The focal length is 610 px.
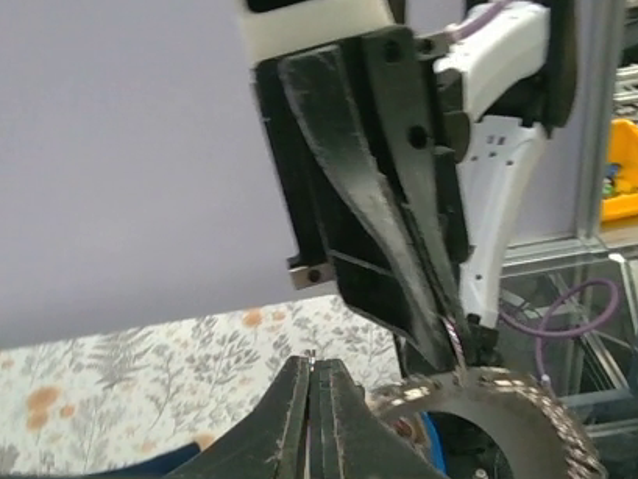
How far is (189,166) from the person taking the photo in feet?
2.695

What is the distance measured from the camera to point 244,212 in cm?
86.2

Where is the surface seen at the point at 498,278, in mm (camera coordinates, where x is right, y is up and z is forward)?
(171, -38, 577)

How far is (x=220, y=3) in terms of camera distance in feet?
2.356

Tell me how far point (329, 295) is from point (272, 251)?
0.107 m

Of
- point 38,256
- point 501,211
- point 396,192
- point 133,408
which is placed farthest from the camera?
point 38,256

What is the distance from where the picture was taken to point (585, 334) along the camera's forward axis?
723 mm

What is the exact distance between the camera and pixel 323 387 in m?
0.115

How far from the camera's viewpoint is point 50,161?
0.808 m

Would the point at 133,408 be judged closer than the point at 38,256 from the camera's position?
Yes

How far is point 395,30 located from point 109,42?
601 millimetres

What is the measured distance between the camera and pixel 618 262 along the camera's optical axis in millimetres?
826

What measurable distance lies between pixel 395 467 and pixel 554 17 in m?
0.528

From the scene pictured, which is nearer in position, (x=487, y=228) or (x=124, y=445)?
(x=487, y=228)

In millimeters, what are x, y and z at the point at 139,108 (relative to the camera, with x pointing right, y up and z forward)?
(-225, 163, 778)

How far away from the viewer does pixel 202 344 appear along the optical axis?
83.7cm

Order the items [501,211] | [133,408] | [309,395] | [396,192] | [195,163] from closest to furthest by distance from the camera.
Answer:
[309,395]
[396,192]
[501,211]
[133,408]
[195,163]

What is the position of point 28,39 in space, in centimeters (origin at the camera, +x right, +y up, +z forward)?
(-33.9, 23.2, 72.9)

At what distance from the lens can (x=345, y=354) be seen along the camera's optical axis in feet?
2.514

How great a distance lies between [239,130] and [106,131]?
0.169m

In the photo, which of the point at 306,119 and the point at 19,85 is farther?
the point at 19,85

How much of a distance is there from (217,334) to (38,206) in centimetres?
30.3

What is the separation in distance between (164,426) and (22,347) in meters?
0.381
